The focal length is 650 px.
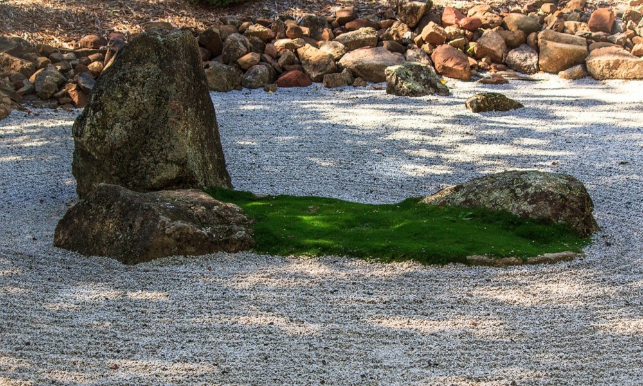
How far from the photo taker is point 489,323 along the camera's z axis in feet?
18.2

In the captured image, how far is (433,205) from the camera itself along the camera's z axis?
8.20 meters

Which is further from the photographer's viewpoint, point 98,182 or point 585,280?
point 98,182

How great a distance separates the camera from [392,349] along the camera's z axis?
5.14m

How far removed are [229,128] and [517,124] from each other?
5.21 metres

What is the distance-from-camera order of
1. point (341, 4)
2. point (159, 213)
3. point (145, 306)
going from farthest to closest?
point (341, 4)
point (159, 213)
point (145, 306)

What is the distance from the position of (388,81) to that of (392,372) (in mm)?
9637

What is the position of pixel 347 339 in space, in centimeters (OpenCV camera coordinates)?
(21, 119, 529)

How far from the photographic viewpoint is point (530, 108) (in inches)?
491

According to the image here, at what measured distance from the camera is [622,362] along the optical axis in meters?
4.98

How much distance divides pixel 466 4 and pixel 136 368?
14.4m

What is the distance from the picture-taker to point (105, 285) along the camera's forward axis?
20.5 feet

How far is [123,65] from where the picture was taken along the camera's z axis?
8469mm

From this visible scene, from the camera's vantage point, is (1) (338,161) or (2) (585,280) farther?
(1) (338,161)

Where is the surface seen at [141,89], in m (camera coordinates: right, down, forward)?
(-2.31, -1.34, 8.35)

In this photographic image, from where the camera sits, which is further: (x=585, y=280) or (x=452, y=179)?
(x=452, y=179)

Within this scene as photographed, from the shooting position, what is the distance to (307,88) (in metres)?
14.1

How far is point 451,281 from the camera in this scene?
6.36m

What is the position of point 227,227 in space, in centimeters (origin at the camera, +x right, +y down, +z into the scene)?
(-105, 39, 731)

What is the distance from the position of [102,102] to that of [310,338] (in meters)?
4.75

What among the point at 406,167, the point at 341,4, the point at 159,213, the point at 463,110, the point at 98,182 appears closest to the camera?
the point at 159,213

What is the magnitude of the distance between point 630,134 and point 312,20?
8.01 meters

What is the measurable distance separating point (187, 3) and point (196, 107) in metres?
9.25
